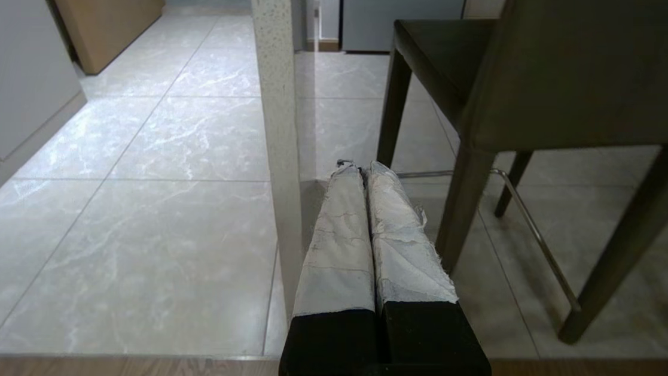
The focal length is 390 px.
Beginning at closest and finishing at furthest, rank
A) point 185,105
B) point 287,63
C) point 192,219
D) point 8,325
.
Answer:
point 287,63, point 8,325, point 192,219, point 185,105

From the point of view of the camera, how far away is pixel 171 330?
82.8 cm

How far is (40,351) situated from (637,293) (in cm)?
136.3

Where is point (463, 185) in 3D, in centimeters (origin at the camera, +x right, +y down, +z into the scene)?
(17.5, -0.4, 53.0)

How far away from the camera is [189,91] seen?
1719 millimetres

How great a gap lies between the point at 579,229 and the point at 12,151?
1.75m

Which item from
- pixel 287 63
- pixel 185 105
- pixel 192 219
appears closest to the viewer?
pixel 287 63

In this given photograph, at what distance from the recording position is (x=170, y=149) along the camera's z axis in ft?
4.46

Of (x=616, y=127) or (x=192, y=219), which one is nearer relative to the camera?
(x=616, y=127)

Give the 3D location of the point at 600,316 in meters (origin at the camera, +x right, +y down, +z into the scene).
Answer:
(0.617, 0.297, 0.891)

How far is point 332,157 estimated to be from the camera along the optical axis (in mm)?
1365

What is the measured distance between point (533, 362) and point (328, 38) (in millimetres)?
1803

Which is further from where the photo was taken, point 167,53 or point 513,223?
point 167,53

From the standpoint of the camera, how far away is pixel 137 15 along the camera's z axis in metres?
2.21

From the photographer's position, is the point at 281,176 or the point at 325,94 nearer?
the point at 281,176

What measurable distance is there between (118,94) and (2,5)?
19.97 inches

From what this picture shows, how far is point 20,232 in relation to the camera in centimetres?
103.2

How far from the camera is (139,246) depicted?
3.309 ft

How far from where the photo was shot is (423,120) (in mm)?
1563

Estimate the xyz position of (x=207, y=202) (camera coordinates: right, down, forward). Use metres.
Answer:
(-0.378, 0.044, 1.154)

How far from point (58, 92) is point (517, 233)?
165.4cm

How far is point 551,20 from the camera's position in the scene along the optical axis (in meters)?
0.38

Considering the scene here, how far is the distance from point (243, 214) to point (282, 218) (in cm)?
60.0
